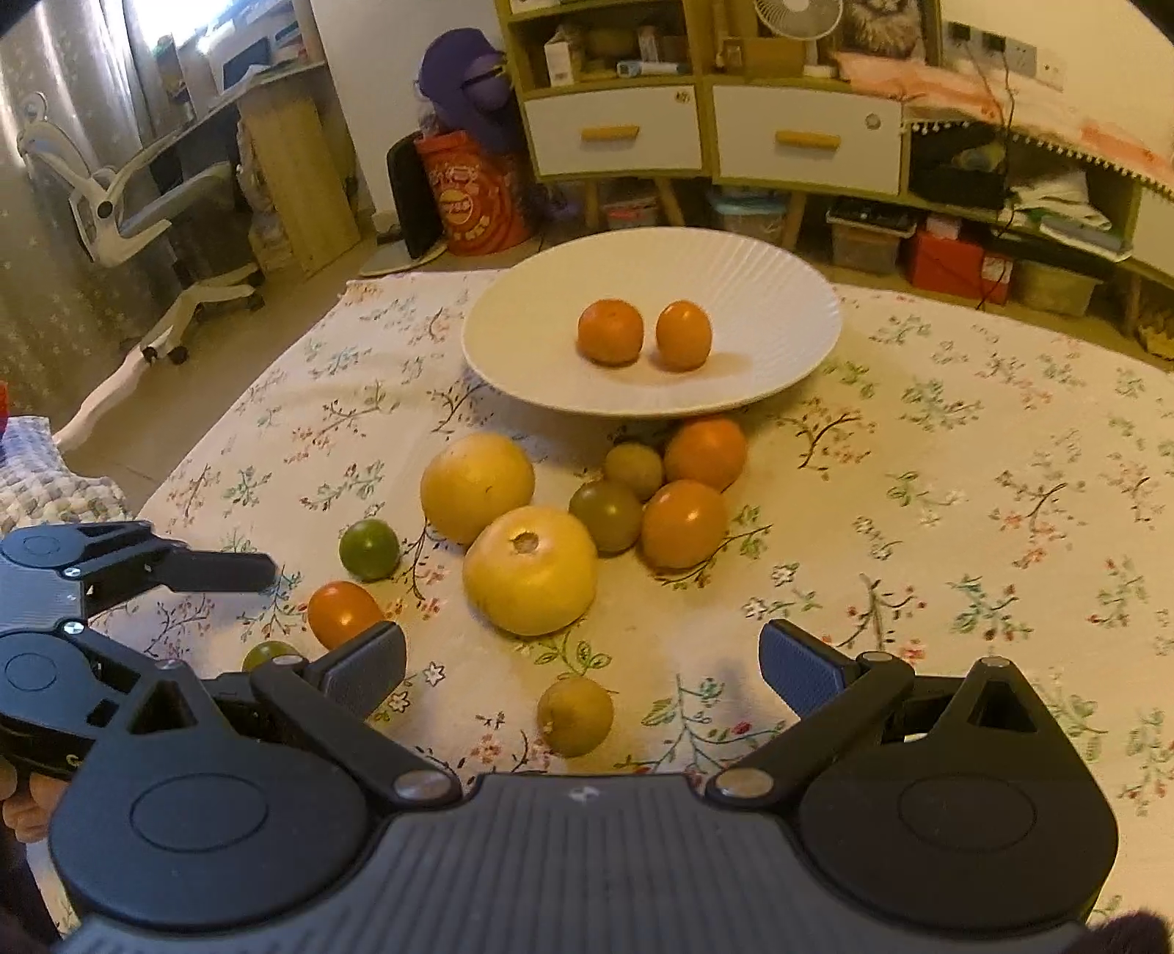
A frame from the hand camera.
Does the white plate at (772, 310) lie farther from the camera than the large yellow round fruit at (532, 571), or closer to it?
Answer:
farther
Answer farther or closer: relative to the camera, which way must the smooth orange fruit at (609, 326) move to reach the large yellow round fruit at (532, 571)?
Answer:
closer
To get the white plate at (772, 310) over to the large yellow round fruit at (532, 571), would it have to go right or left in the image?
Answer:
left
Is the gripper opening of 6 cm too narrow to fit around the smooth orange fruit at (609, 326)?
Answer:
nope
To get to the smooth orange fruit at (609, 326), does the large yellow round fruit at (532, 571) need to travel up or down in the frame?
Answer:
up
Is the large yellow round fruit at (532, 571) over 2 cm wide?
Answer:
yep
